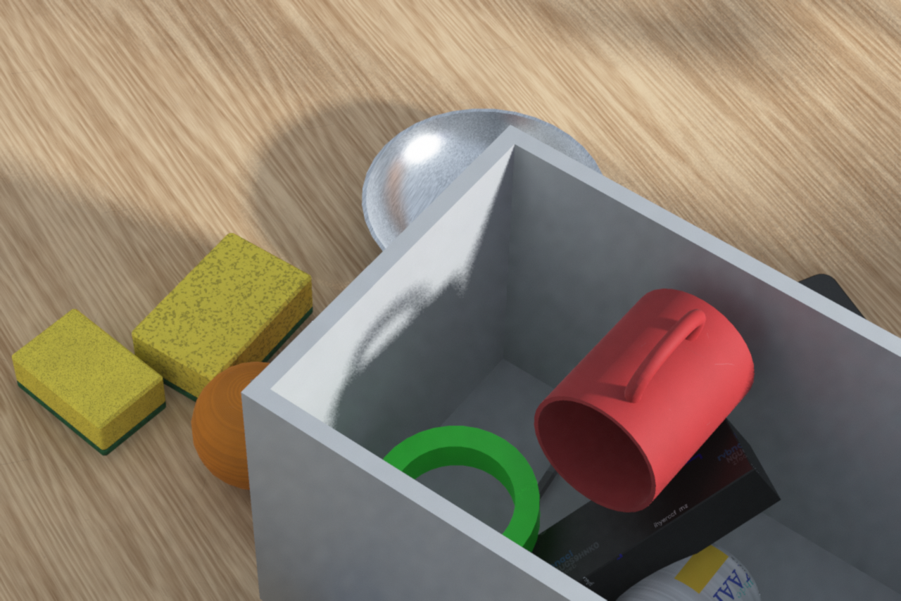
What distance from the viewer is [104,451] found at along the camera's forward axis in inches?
61.09

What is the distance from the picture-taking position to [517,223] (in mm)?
1493

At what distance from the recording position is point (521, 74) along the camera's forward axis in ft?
5.86

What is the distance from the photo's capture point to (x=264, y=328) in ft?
5.18

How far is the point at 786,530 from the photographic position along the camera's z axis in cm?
152.3

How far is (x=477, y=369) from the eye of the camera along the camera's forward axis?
1.58m

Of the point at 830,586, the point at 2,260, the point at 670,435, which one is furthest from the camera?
the point at 2,260

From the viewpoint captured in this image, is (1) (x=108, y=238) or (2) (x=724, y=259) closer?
(2) (x=724, y=259)

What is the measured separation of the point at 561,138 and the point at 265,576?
16.57 inches

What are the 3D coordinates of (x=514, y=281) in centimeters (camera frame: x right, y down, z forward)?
(4.2, -1.3, 153.8)

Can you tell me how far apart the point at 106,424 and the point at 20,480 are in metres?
0.07

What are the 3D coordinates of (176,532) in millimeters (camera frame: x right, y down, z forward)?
(-178, 151, 1519)

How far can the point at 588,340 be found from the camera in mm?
1529

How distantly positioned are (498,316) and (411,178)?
177 millimetres

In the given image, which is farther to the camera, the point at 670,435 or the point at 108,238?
the point at 108,238

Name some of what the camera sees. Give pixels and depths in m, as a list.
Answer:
- mug [647,393]: 1.334 m

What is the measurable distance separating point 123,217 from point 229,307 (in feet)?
0.49

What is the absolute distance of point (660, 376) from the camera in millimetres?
1343
